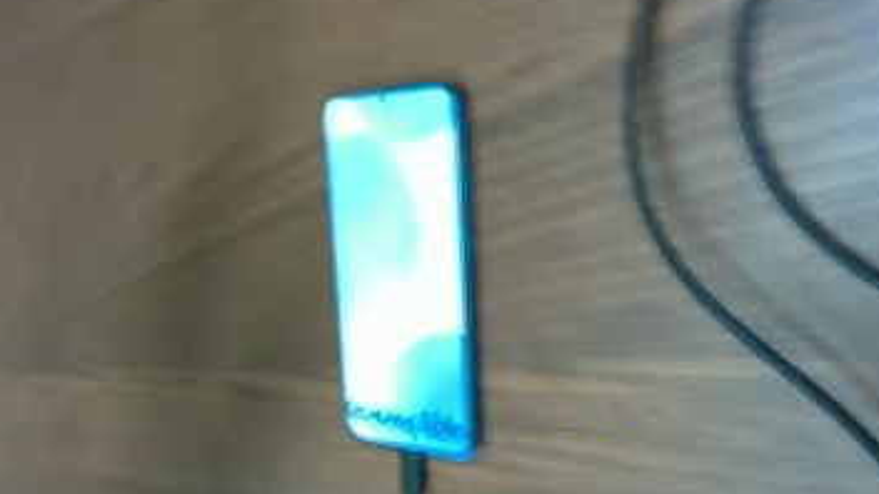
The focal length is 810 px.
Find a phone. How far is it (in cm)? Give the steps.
Pixel: (390, 128)
Opposite edges: (391, 88), (418, 449)
Apparent size = √((418 - 391)² + (449 - 88)²) = 362 px
Real size ≈ 15.6 cm
Depth = focal length × real size / apparent size = 810 × 15.6 / 362 = 34.9 cm
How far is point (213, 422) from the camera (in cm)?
46.6
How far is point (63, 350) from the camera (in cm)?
55.3
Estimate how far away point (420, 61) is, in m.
0.338
